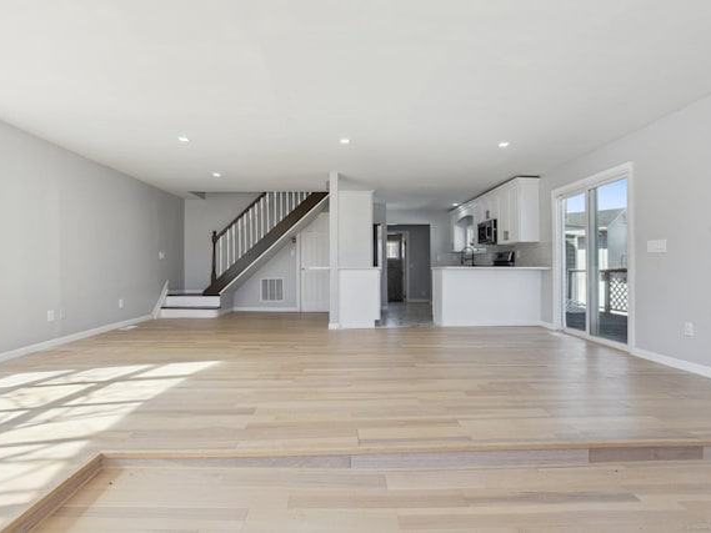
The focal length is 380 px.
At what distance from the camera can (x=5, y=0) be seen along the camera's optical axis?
2101 mm

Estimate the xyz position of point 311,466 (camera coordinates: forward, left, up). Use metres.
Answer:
(2.02, 0.24, -1.07)

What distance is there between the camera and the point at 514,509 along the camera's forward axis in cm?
170

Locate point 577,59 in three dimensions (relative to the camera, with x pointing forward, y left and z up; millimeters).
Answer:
(2787, -1606, 1501)

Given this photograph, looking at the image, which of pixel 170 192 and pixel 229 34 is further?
pixel 170 192

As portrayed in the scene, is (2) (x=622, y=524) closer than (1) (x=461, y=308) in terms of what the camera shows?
Yes

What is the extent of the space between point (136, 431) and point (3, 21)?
2.62 meters

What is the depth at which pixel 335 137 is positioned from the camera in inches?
176

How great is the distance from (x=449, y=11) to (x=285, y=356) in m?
3.42

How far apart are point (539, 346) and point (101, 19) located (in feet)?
16.9

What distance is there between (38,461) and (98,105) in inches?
120

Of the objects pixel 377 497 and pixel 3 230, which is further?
pixel 3 230

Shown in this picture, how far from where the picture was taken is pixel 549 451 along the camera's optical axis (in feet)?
6.92

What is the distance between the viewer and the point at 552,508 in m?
1.71

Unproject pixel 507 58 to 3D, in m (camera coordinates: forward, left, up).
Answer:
(2.77, -1.10, 1.51)

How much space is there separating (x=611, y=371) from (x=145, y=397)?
159 inches

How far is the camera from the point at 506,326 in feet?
20.7

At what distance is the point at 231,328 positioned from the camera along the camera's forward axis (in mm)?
6113

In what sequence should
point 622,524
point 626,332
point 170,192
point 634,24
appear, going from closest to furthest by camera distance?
point 622,524
point 634,24
point 626,332
point 170,192

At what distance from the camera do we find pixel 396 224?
1188 centimetres

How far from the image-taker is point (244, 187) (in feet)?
23.8

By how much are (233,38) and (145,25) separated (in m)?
0.52

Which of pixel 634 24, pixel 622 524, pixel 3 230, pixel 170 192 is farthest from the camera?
pixel 170 192
